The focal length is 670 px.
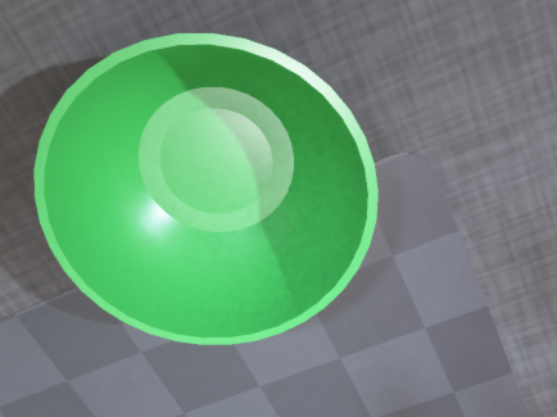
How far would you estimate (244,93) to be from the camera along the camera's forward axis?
8.93 inches

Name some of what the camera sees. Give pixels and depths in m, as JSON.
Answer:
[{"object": "bowl", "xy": [205, 189], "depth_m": 0.243}]

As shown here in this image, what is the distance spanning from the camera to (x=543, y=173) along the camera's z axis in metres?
0.24

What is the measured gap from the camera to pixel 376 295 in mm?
268

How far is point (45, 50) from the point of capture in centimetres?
22.6

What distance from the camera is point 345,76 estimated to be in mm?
229

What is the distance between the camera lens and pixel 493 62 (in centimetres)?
22.7

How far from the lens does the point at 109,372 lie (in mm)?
286

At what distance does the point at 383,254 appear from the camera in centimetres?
25.9
